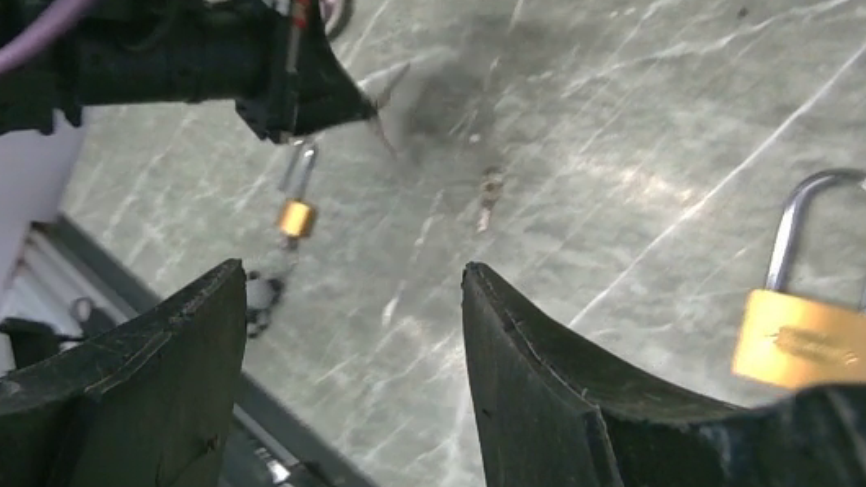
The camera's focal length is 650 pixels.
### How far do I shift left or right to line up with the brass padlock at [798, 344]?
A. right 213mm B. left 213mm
A

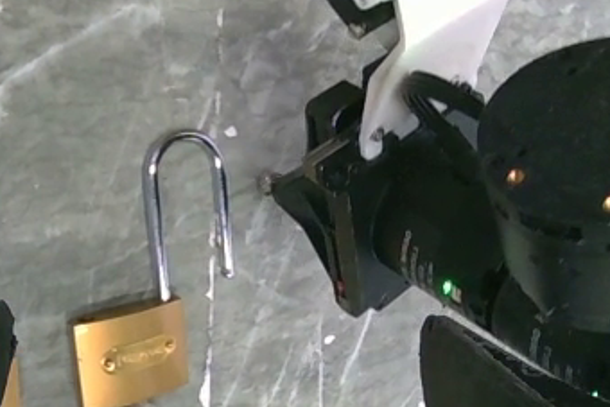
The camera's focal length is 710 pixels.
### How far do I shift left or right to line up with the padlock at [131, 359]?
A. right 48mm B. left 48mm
B

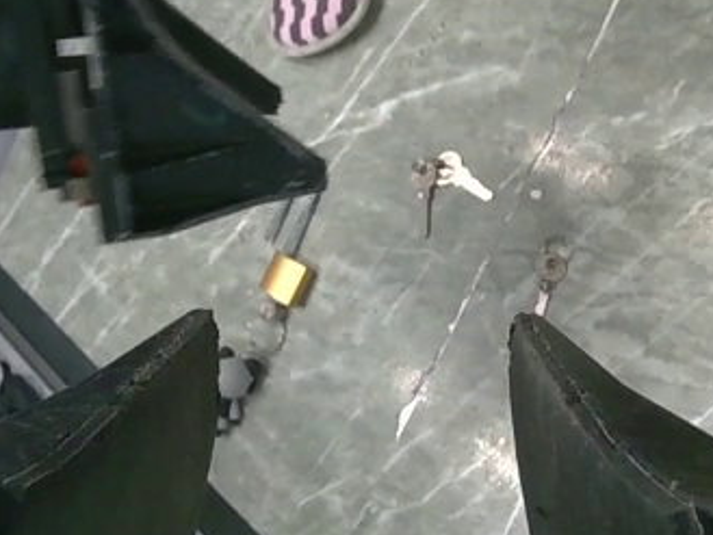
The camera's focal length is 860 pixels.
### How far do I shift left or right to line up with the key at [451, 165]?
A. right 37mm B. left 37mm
A

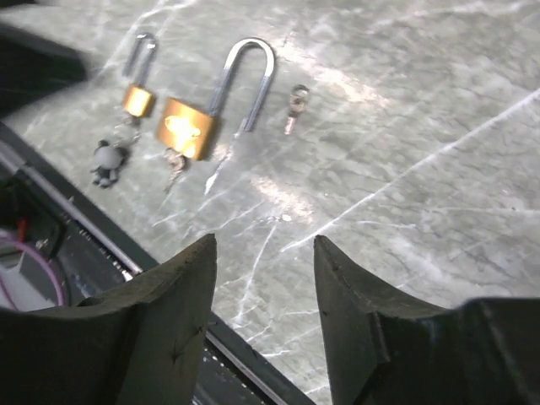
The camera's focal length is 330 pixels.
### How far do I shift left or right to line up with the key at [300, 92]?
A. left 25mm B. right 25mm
B

